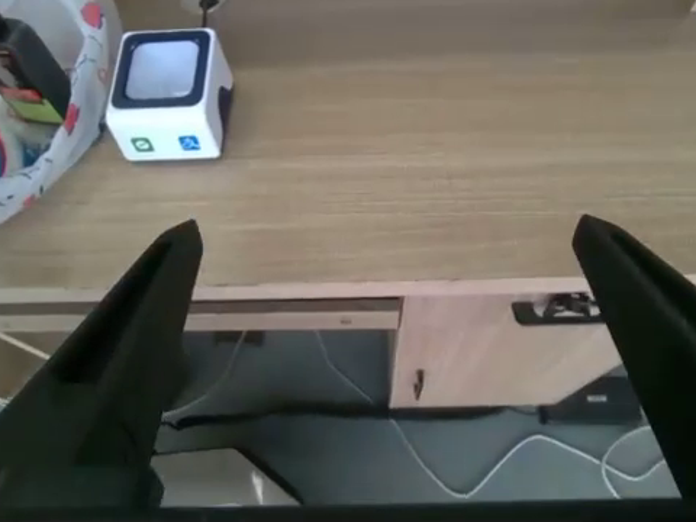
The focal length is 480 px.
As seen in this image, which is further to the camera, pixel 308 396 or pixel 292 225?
pixel 308 396

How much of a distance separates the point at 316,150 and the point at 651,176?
12.25 inches

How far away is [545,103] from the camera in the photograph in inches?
18.72

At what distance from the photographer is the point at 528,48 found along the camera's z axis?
51.3 cm

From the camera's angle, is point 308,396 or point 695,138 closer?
point 695,138

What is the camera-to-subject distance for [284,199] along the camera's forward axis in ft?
1.40

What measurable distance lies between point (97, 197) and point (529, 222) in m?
0.39

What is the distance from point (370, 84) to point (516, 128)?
15.4 centimetres

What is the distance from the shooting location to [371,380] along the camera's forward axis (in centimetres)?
102.8

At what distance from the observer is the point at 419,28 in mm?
531

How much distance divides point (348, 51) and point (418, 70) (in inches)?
3.15

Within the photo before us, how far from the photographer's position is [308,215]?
0.42 metres

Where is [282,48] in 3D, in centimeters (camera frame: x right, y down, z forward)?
(-7.2, -23.4, 52.0)

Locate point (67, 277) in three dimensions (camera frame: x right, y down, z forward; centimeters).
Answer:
(-23.5, 1.4, 39.7)

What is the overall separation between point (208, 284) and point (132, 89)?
0.634 ft

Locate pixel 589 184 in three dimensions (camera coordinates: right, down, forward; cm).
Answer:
(22.1, -6.9, 43.0)

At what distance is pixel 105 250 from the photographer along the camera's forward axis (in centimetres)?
40.8

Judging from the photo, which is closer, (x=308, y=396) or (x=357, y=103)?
(x=357, y=103)

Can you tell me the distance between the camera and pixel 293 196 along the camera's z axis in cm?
42.8

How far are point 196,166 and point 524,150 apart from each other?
31.0 centimetres

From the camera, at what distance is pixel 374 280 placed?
0.39m
